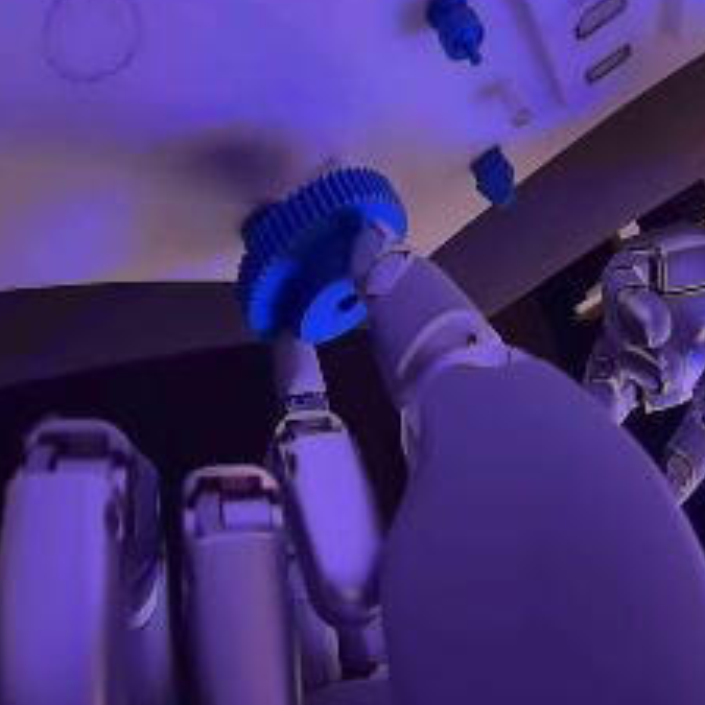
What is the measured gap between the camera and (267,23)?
103 millimetres

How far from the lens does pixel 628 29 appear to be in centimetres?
13.9

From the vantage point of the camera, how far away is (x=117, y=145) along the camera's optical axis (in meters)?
0.11

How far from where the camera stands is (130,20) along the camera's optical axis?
8.3 centimetres

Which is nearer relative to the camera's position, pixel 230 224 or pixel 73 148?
pixel 73 148

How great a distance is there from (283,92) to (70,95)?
63 millimetres

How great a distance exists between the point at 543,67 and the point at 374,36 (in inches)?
3.50

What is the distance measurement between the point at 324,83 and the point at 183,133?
0.05 meters

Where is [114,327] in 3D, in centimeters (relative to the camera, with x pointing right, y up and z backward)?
(-12.2, 1.3, -19.9)

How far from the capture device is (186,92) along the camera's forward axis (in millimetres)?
109

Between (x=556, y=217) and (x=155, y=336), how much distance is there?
13.62 inches

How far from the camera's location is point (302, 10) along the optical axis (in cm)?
10.4

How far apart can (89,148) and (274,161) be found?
6.7cm

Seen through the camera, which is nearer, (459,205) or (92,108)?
(92,108)

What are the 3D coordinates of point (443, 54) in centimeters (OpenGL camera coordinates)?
(3.1, 8.8, -14.0)

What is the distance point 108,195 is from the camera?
0.12 m

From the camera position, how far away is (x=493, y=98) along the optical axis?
0.17 m

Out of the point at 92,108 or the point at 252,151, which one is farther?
the point at 252,151

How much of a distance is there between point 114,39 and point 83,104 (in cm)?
1.8

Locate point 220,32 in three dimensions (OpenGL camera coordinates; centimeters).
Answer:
(-3.5, 6.7, -9.9)

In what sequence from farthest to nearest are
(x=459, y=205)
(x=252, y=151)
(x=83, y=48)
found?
1. (x=459, y=205)
2. (x=252, y=151)
3. (x=83, y=48)

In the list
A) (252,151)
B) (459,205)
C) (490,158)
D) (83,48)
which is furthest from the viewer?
(459,205)

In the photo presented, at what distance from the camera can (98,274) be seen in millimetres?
152
